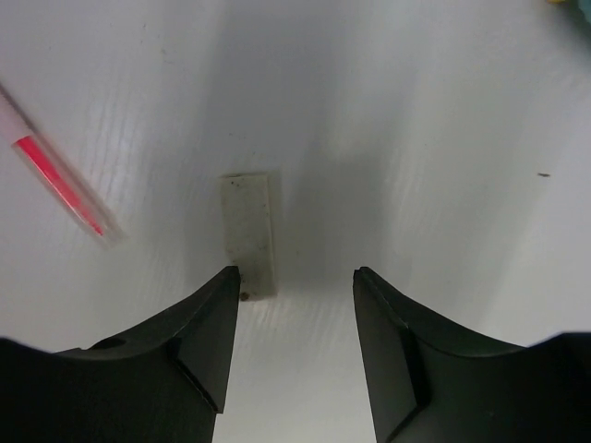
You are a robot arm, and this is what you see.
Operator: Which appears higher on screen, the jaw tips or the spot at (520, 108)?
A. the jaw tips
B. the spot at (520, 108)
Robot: B.
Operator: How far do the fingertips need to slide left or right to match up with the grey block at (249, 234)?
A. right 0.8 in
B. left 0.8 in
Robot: B.
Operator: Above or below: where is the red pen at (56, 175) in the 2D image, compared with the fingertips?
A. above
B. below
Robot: A.
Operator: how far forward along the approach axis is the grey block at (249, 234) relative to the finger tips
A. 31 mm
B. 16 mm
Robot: B.
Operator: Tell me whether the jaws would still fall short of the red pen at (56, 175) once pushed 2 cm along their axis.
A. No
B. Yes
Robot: B.
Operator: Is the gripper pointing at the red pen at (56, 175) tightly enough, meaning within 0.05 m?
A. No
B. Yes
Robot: A.
